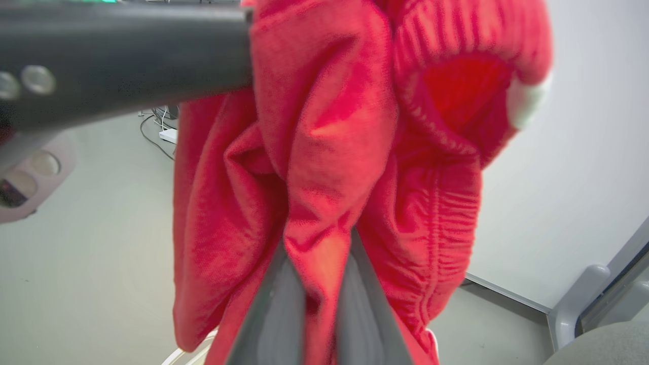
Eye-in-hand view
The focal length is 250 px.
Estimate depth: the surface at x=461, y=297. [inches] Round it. 27 inches.
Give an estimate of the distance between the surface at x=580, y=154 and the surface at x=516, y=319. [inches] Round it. 18 inches.
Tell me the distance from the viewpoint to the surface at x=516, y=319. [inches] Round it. 25 inches.
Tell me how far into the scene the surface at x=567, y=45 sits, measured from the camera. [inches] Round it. 16 inches.
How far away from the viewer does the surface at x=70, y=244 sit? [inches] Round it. 28 inches.
